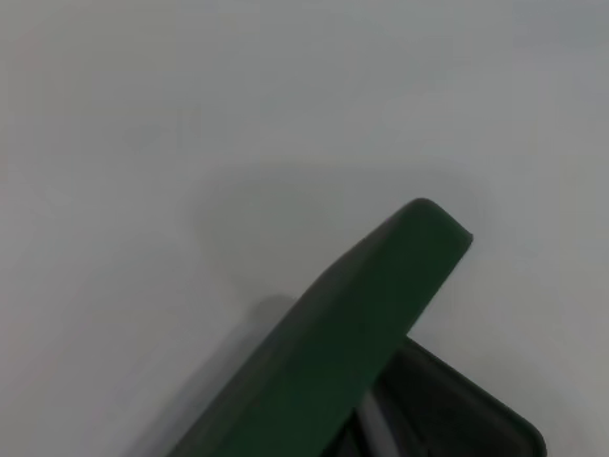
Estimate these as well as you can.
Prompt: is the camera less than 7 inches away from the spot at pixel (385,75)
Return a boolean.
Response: False

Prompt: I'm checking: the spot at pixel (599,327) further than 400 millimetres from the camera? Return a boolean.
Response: False

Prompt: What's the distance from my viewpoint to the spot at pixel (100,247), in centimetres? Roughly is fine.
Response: 25 centimetres from the camera.

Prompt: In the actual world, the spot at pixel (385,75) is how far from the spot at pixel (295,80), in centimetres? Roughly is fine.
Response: About 4 centimetres, straight-line.

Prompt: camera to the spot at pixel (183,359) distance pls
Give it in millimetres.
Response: That's 235 millimetres.

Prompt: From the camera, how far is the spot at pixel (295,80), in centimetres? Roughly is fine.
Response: I'd say 30 centimetres.

